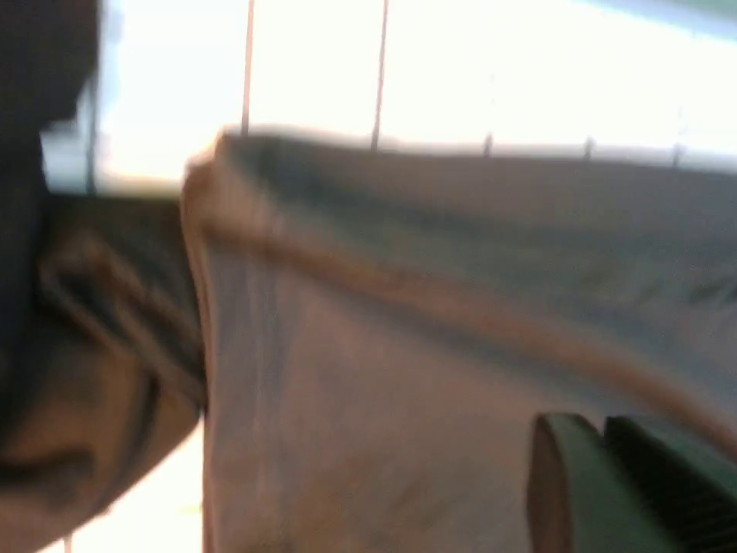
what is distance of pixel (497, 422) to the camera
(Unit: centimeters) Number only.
26.6
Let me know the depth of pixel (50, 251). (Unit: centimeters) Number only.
20.2
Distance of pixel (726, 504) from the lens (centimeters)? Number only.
9.2
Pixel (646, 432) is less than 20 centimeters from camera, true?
Yes.
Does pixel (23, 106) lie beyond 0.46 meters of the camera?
No.
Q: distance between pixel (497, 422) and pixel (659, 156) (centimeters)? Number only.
13.8
